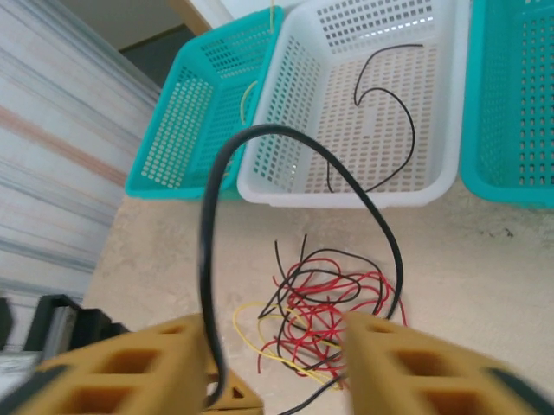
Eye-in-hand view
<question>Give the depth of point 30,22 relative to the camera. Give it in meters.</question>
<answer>0.683 meters</answer>
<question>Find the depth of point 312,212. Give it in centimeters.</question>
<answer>50.4 centimeters</answer>
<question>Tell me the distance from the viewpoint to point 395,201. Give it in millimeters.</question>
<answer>335 millimeters</answer>
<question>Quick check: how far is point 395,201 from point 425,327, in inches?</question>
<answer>5.9 inches</answer>
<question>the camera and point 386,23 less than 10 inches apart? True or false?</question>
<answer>false</answer>
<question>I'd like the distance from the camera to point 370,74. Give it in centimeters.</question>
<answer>54.0 centimeters</answer>
